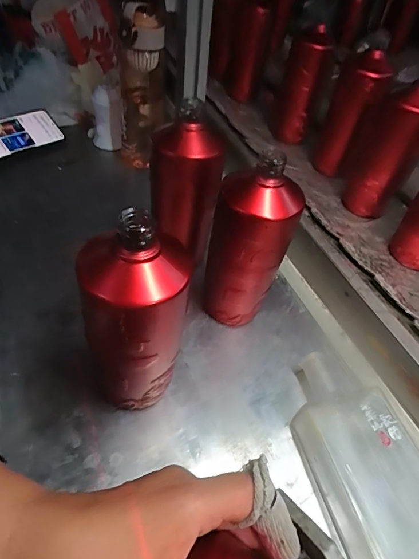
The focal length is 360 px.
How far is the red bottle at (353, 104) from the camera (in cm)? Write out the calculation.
Edge pixels: (382, 49), (314, 168)
True span: about 23.3 cm
Span in the image = sqrt((382 - 314)^2 + (168 - 49)^2) = 137 px
Depth = focal length * true span / span in the image = 360 * 23.3 / 137 = 61.2 cm
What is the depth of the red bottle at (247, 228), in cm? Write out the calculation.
Edge pixels: (279, 151), (215, 321)
True span: about 19.7 cm
Span in the image = sqrt((279 - 215)^2 + (321 - 151)^2) = 182 px
Depth = focal length * true span / span in the image = 360 * 19.7 / 182 = 39.0 cm
